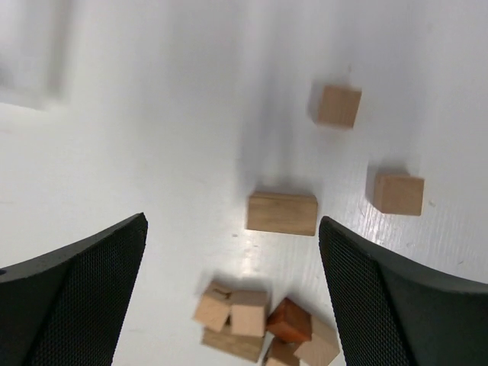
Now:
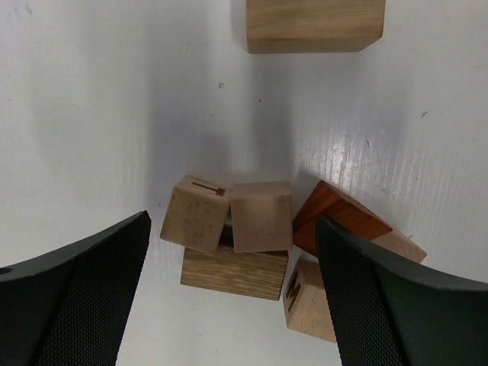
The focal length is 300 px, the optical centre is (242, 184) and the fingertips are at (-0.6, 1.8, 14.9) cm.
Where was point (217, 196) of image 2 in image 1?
[226, 299]
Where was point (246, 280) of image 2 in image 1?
[238, 347]
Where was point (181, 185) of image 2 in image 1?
[207, 292]
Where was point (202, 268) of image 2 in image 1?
[213, 336]
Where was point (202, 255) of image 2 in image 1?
[214, 329]
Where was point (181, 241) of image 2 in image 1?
[204, 322]
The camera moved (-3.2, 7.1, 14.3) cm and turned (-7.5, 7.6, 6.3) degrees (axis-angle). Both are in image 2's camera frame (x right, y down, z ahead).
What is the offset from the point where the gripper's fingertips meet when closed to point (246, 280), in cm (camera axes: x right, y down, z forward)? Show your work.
In image 1: (238, 347)
Lens distortion: small
With the camera's turn undone = (238, 347) rotated by (7.5, -7.6, -6.3) degrees = (214, 302)
Shift in x = 214 - 246 = -32 px
Pixels from centre = 214 - 242 = -28 px
Depth = (focal length * move right - pixels from centre * move ahead) / shift = (300 * (-3.2) - (-28) * 14.3) / (-32) = (-960 - (-400.4)) / (-32) = -559.6 / (-32) = 17.5 cm
Right of the camera = (x - centre x) * depth / focal length = (246 - 242) * 17.5 / 300 = 0.2 cm
Down from the camera = (y - centre y) * depth / focal length = (280 - 184) * 17.5 / 300 = 5.6 cm
From the fingertips = (right, down, depth) - fingertips = (0.2, 5.6, 17.5) - (-0.6, 1.8, 14.9) = (0.8, 3.8, 2.6) cm
Between the fingers? no
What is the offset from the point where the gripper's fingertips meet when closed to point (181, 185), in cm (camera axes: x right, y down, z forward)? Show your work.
In image 1: (207, 292)
Lens distortion: small
With the camera's turn undone = (207, 292) rotated by (7.5, -7.6, -6.3) degrees = (178, 256)
Shift in y = 256 - 185 = 71 px
Pixels from centre = 256 - 184 = 72 px
Depth = (focal length * move down - pixels from centre * move ahead) / shift = (300 * 7.1 - 72 * 14.3) / 71 = (2130 - 1029.6) / 71 = 1100.4 / 71 = 15.5 cm
Right of the camera = (x - centre x) * depth / focal length = (181 - 242) * 15.5 / 300 = -3.2 cm
Down from the camera = (y - centre y) * depth / focal length = (185 - 184) * 15.5 / 300 = 0.1 cm
From the fingertips = (right, down, depth) - fingertips = (-3.2, 0.1, 15.5) - (-0.6, 1.8, 14.9) = (-2.6, -1.7, 0.6) cm
Between the fingers? no
